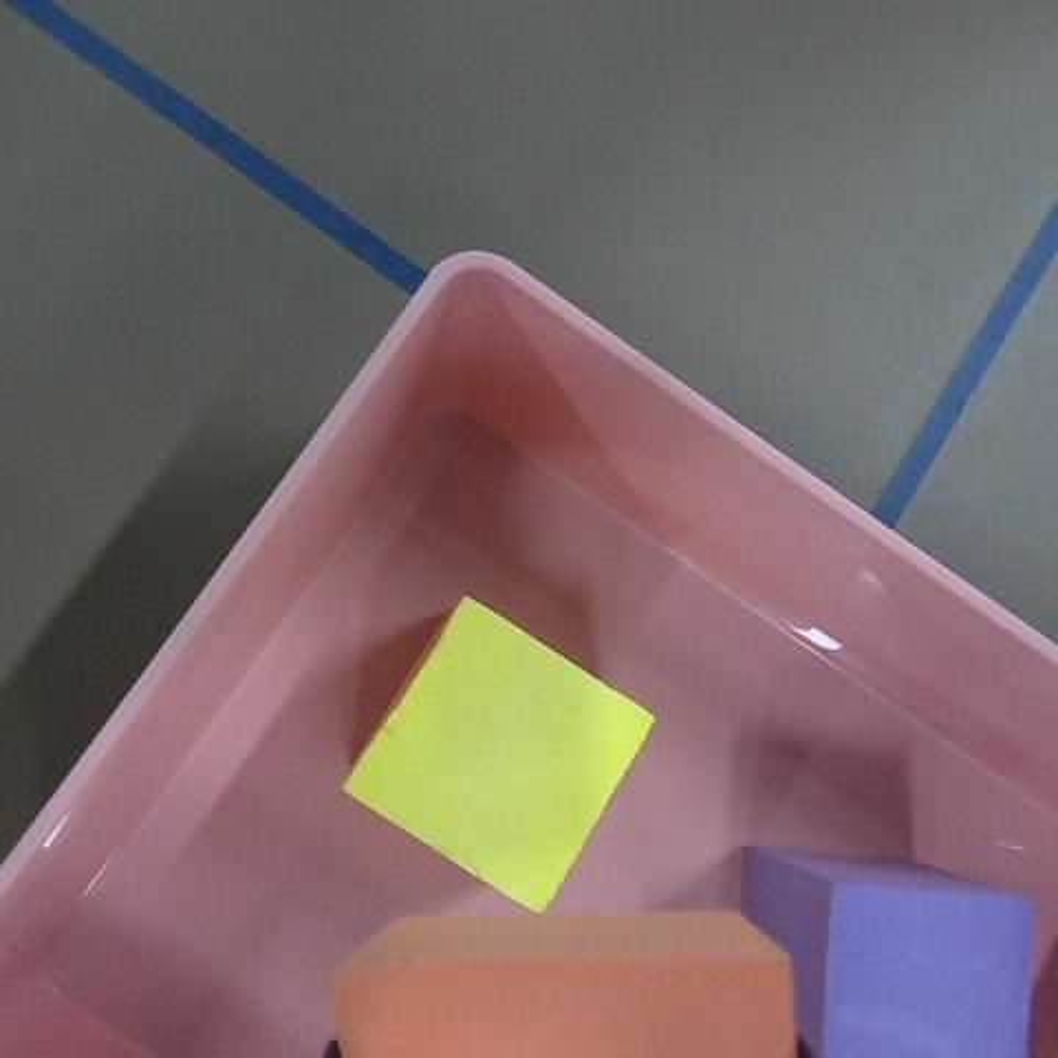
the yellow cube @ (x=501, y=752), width Around 2.5 inches
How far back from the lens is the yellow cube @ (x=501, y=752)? Around 10.7 inches
